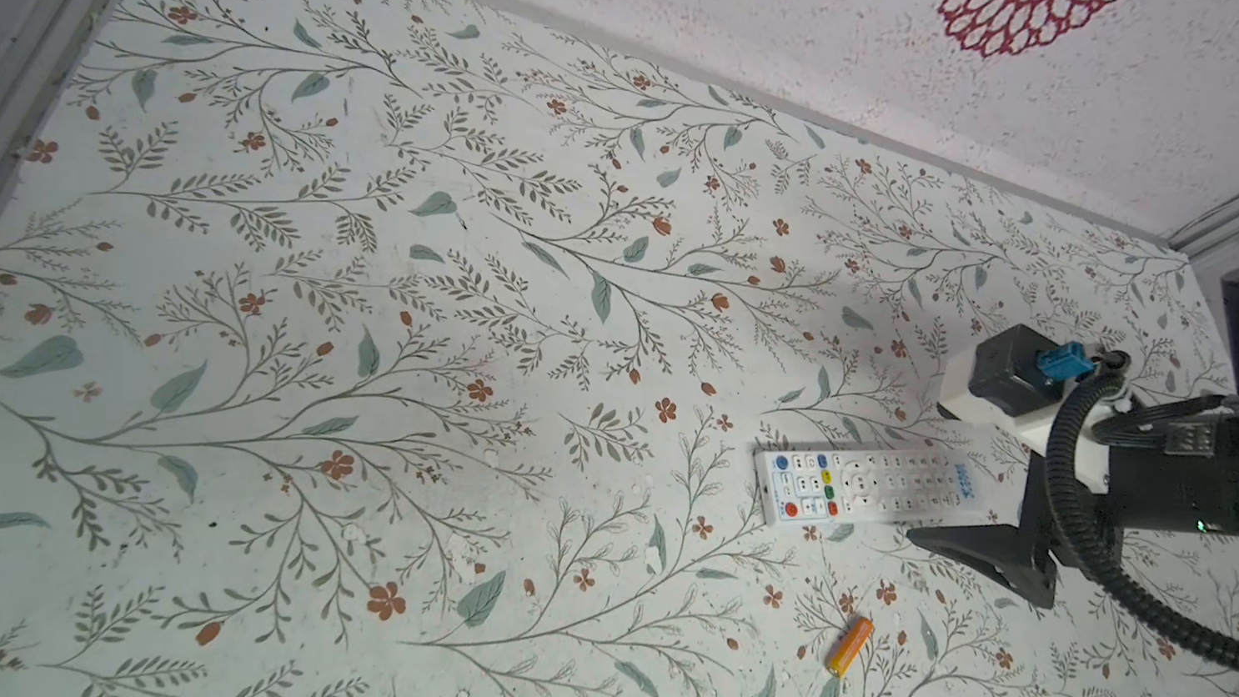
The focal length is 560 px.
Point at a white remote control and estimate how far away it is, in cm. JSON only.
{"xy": [819, 488], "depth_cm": 41.0}
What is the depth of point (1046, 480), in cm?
29.8
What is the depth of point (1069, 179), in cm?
67.7
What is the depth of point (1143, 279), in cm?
65.8
